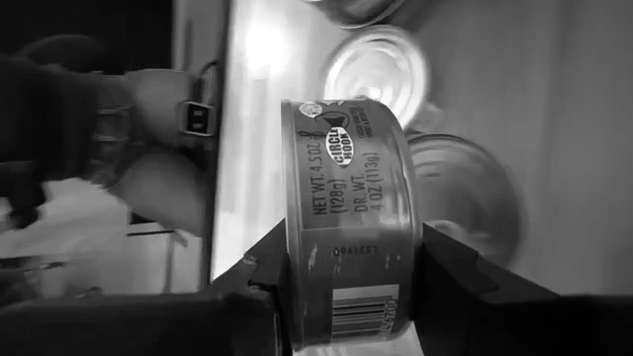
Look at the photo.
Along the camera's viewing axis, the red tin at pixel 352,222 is 8 cm out.
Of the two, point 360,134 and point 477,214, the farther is point 477,214.
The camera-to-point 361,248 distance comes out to 8 cm.
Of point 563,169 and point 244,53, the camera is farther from point 244,53.
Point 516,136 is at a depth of 24 cm.
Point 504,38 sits 25 cm from the camera.
